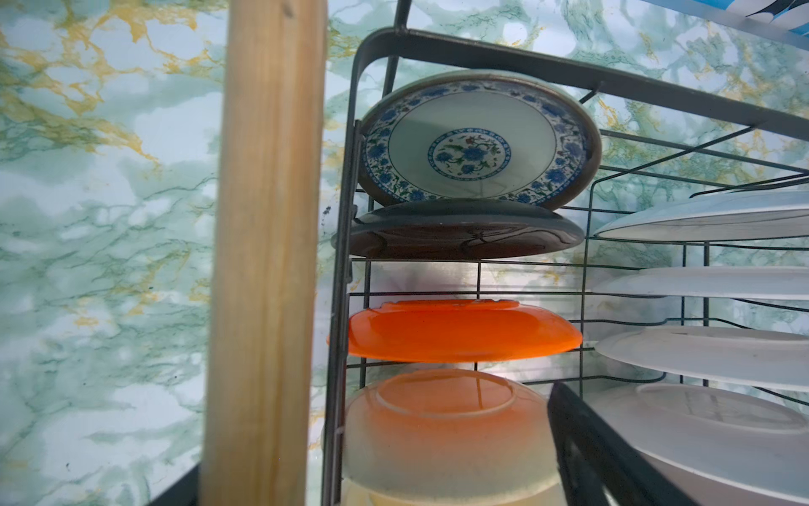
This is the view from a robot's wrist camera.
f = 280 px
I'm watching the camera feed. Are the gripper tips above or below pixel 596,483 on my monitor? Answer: In the picture, the gripper tips are above pixel 596,483.
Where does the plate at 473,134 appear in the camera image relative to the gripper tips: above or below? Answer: In the camera image, the plate at 473,134 is above the gripper tips.
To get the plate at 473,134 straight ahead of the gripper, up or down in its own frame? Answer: The gripper should go up.
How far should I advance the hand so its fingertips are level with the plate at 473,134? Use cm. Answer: About 10.9 cm.
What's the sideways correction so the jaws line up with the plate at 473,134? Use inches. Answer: Maybe 1.3 in right.
